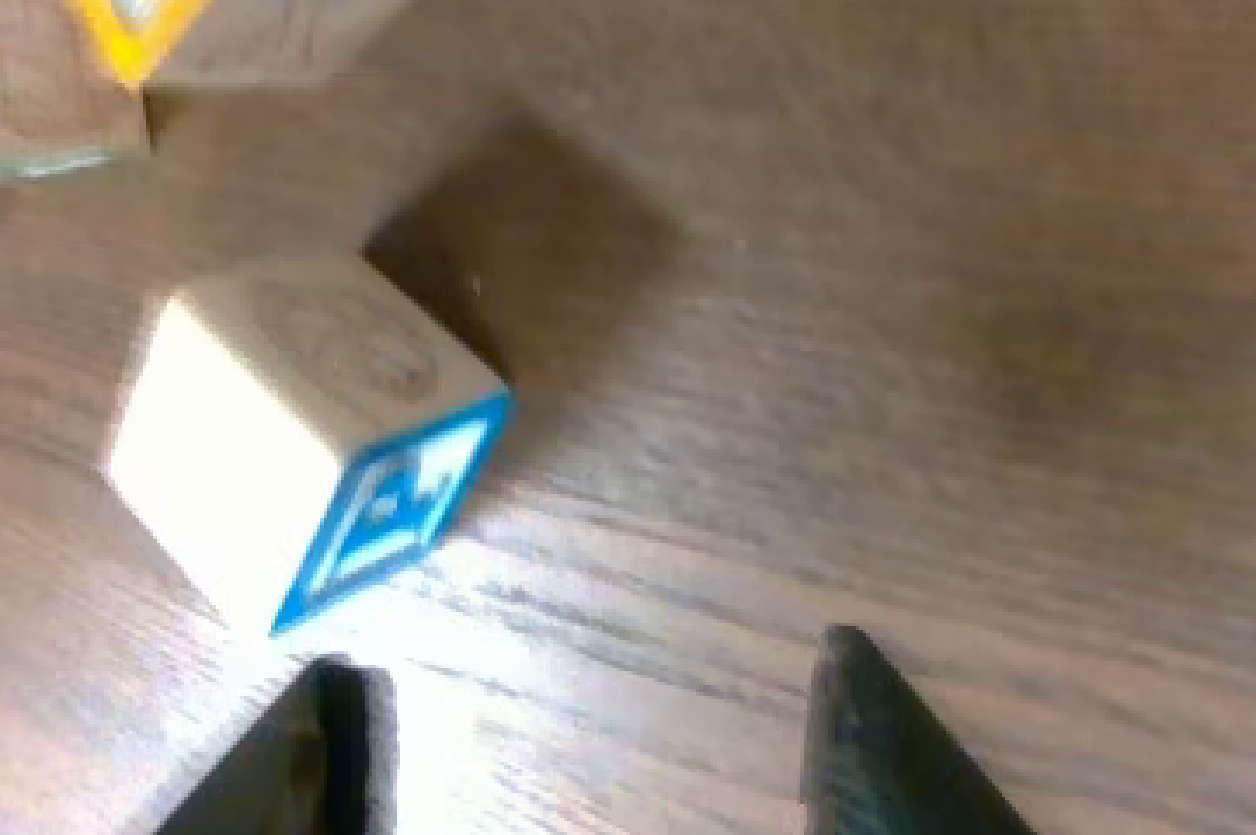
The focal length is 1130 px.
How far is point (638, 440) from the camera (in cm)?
13.1
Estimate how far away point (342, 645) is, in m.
0.164
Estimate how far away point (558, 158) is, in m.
0.131
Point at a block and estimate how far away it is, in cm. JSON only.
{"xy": [314, 412], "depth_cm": 11.9}
